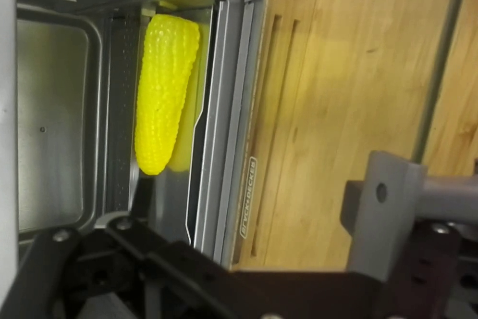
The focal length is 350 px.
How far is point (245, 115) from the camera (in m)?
0.299
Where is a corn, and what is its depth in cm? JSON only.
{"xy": [171, 34], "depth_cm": 30.8}
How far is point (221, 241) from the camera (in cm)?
32.3
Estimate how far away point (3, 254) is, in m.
0.237
